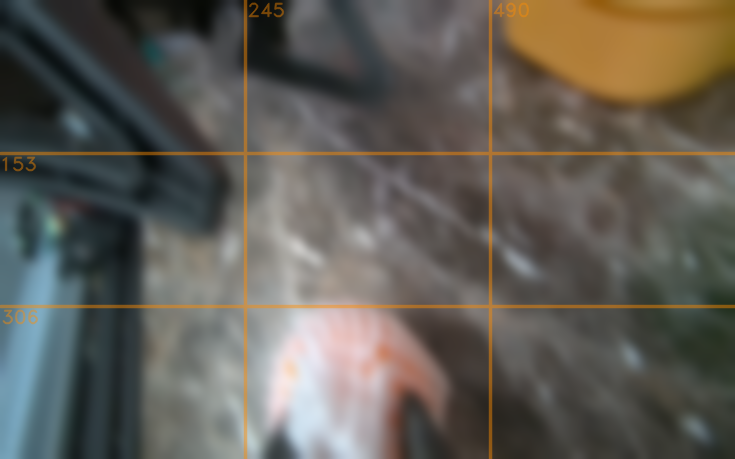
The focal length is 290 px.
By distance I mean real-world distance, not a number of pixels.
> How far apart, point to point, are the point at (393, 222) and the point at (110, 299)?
Approx. 0.245 meters.
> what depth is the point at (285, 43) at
Approx. 0.140 meters.
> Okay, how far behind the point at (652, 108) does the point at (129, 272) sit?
Approx. 0.053 meters.
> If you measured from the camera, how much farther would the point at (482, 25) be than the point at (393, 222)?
Approx. 0.081 meters.
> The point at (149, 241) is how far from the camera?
Approx. 0.259 meters.
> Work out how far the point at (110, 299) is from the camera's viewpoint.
Approx. 0.236 meters.
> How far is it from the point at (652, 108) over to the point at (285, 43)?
Approx. 0.223 meters.
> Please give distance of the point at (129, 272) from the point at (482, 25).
Approx. 0.382 meters.
